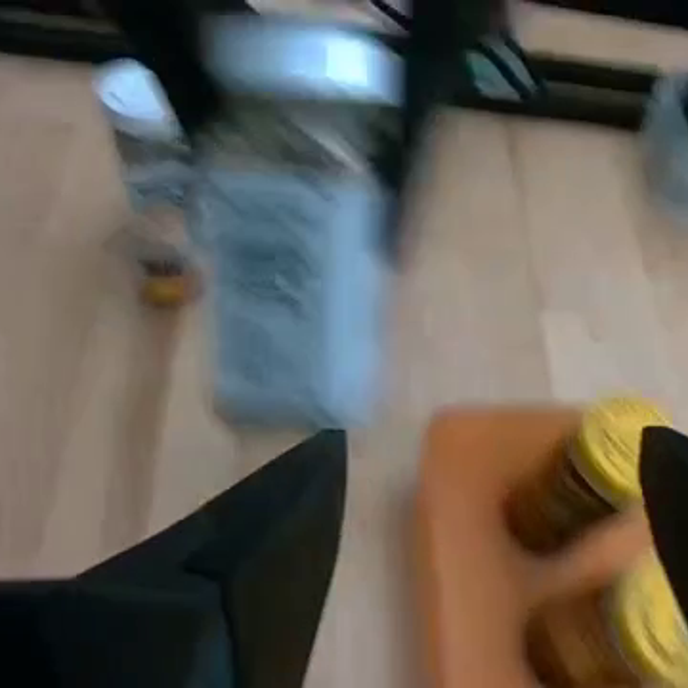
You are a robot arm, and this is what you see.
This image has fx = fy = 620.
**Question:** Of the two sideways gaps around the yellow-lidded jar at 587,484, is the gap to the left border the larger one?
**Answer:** yes

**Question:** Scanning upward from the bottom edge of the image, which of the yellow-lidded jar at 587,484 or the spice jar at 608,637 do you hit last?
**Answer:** the yellow-lidded jar

